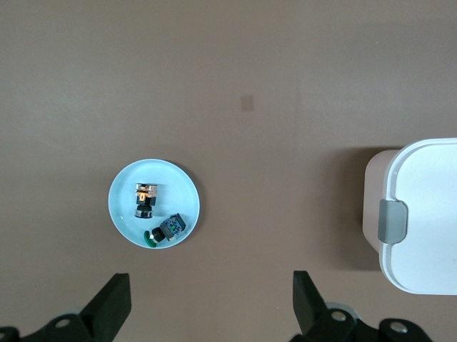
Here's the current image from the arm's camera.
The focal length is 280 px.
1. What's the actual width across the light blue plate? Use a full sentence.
The width across the light blue plate works out to 0.188 m.
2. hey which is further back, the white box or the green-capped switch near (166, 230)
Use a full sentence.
Of the white box and the green-capped switch near (166, 230), the more distant from the viewpoint is the green-capped switch.
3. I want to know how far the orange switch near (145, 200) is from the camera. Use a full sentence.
The orange switch near (145, 200) appears at a camera distance of 0.529 m.
